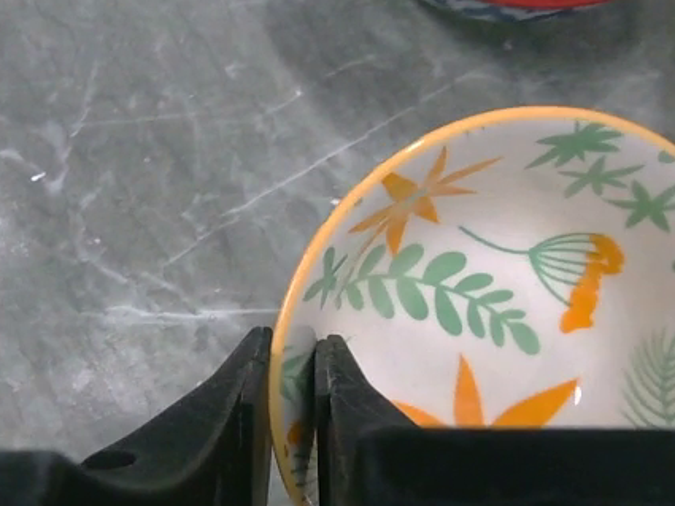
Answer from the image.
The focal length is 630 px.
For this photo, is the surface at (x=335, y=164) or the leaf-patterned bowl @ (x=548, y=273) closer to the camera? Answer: Checking the surface at (x=335, y=164) against the leaf-patterned bowl @ (x=548, y=273), the one with less depth is the leaf-patterned bowl @ (x=548, y=273).
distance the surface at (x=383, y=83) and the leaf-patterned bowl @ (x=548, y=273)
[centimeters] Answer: The real-world distance between the surface at (x=383, y=83) and the leaf-patterned bowl @ (x=548, y=273) is approximately 8.1 cm.
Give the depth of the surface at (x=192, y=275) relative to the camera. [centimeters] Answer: Along the camera's viewing axis, the surface at (x=192, y=275) is 20.0 cm out.
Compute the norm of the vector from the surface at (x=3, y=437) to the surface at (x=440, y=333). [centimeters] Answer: The direct distance between the surface at (x=3, y=437) and the surface at (x=440, y=333) works out to 14.3 cm.
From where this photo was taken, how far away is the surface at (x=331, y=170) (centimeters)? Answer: Relative to the camera, the surface at (x=331, y=170) sits at a depth of 20.2 cm.
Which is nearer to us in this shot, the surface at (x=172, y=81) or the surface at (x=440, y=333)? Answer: Of the surface at (x=172, y=81) and the surface at (x=440, y=333), the lower depth value goes to the surface at (x=440, y=333).
